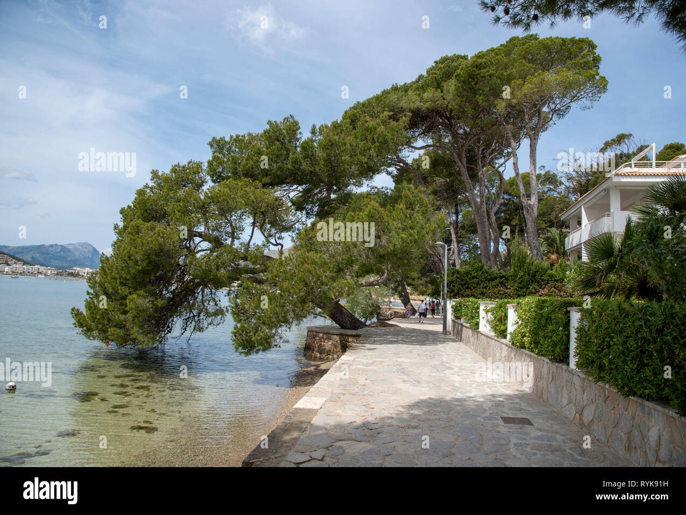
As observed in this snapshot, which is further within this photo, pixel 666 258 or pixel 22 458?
pixel 22 458

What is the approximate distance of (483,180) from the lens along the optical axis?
2392 cm

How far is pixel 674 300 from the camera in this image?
4.93 metres

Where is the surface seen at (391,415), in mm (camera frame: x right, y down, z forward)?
(657, 2126, 5653)

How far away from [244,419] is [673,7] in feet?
33.8

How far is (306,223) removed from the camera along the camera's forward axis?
1613cm

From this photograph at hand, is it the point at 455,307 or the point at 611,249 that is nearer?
the point at 611,249

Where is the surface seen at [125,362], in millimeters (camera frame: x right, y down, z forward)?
(-8621, 4174, 16666)

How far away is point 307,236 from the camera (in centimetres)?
1351

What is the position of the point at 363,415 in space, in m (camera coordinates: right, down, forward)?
(0.27, 2.11, 5.59)

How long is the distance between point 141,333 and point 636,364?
13.2 m

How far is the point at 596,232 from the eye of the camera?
767 inches

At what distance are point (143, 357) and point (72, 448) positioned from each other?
35.0 feet

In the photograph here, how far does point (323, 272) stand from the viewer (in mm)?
12402

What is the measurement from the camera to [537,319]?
6.92m

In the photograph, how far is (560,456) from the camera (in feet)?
14.0

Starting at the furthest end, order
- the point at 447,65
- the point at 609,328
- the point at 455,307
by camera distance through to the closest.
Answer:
1. the point at 447,65
2. the point at 455,307
3. the point at 609,328

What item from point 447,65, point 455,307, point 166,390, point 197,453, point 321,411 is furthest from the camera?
point 447,65

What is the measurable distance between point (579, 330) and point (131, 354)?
60.2ft

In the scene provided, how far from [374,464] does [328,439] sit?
845 millimetres

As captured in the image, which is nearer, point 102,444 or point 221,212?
point 102,444

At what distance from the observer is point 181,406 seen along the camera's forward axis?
10527mm

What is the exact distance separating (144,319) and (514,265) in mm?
15068
